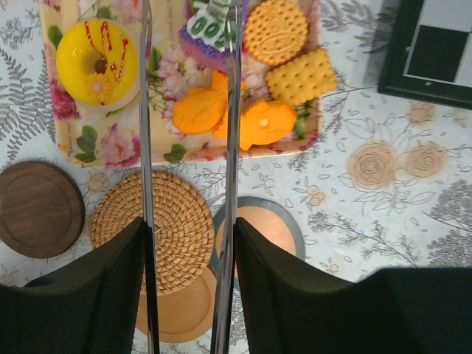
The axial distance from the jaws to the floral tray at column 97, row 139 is 11.9 cm.
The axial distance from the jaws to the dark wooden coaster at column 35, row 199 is 8.5 cm.
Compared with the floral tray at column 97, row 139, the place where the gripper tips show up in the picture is lower.
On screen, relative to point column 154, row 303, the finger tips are higher.
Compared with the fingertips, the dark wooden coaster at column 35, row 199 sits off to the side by 14.1 cm to the left.
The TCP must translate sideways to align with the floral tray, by 8.2 cm to the left.
